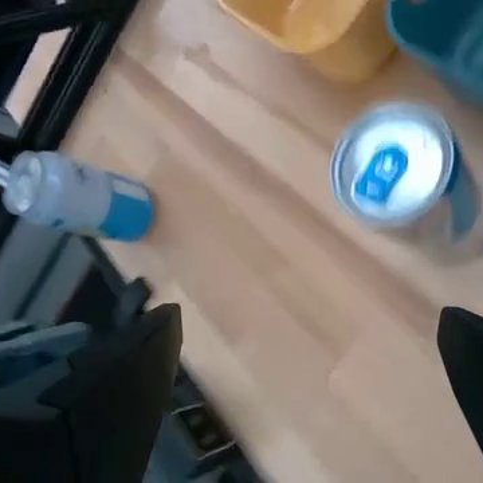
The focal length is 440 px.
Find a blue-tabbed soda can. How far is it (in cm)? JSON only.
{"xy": [65, 195], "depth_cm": 36.1}
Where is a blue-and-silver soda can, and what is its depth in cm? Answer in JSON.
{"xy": [405, 188], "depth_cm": 17.3}
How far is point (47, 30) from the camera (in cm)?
49.3
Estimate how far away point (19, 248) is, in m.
0.605
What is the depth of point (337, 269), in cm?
32.8
